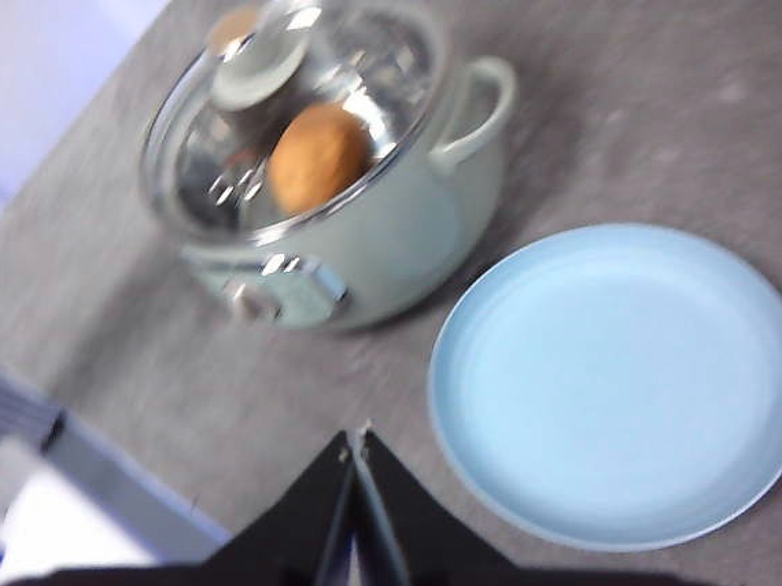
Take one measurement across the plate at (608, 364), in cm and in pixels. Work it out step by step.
Actual span ≈ 19.6 cm
Edge pixels: (605, 225), (605, 549)
Span in the image = 549 − 225 = 324 px
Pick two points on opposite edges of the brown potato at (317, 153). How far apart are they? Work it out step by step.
Actual span ≈ 7.9 cm
Edge pixels: (271, 184), (362, 124)
Span in the image = √((362 − 271)² + (184 − 124)²) = 109 px
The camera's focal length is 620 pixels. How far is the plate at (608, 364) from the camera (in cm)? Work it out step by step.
Distance from the camera = focal length × actual span ÷ span in the image = 620 × 19.6 ÷ 324 = 37.5 cm
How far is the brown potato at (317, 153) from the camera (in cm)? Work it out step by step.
Distance from the camera = focal length × actual span ÷ span in the image = 620 × 7.9 ÷ 109 = 44.9 cm
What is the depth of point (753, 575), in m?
0.301
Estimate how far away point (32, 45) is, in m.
1.261
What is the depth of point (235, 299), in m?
0.411
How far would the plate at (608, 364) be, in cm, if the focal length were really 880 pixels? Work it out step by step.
Distance from the camera = focal length × actual span ÷ span in the image = 880 × 19.6 ÷ 324 = 53.2 cm
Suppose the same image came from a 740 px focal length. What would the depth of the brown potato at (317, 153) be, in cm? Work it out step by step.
Distance from the camera = focal length × actual span ÷ span in the image = 740 × 7.9 ÷ 109 = 53.6 cm
